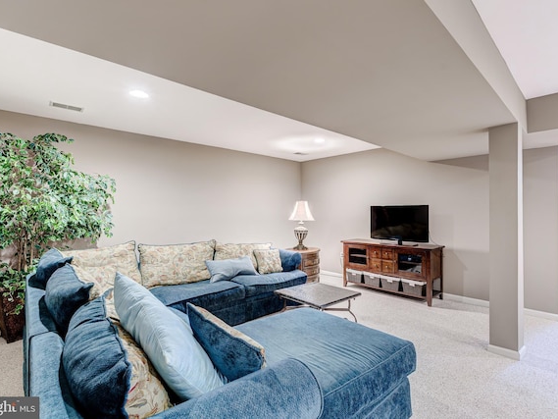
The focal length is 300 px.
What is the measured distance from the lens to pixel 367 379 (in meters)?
1.51

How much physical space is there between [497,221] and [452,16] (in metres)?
2.04

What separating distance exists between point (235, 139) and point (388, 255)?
2840 mm

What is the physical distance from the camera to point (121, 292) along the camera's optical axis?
149cm

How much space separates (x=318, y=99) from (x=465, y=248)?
3.38m

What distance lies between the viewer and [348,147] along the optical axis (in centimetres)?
496

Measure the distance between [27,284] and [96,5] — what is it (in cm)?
214

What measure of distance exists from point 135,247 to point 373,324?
10.1 ft

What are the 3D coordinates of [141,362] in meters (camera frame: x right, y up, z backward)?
(-0.47, -0.52, -1.02)

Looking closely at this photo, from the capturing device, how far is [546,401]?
1977 millimetres

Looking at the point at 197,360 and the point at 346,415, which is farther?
the point at 346,415

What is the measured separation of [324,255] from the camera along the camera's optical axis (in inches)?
233

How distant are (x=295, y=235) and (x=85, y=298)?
14.3 ft

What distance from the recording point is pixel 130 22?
47.8 inches

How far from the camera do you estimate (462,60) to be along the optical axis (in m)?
1.51

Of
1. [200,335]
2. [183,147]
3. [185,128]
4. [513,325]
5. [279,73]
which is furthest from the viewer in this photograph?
[183,147]

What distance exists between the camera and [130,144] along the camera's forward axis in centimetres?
401

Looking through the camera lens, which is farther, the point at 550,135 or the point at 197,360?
the point at 550,135

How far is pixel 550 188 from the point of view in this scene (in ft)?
11.3

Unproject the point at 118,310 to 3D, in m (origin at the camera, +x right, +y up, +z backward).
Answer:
(-0.75, -0.47, -1.40)

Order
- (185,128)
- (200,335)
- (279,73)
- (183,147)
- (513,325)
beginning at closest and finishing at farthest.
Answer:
(200,335) < (279,73) < (513,325) < (185,128) < (183,147)

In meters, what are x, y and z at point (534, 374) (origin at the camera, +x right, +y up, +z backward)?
(2.04, -1.31, -2.31)

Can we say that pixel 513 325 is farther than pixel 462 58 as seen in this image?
Yes
